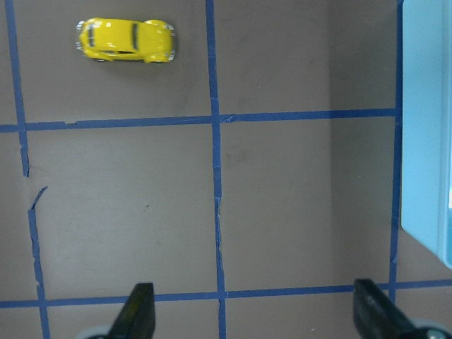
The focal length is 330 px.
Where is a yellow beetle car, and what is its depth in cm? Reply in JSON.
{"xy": [106, 39], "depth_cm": 37.4}
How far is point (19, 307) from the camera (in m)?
0.451
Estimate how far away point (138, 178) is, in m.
0.430
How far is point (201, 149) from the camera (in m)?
0.427
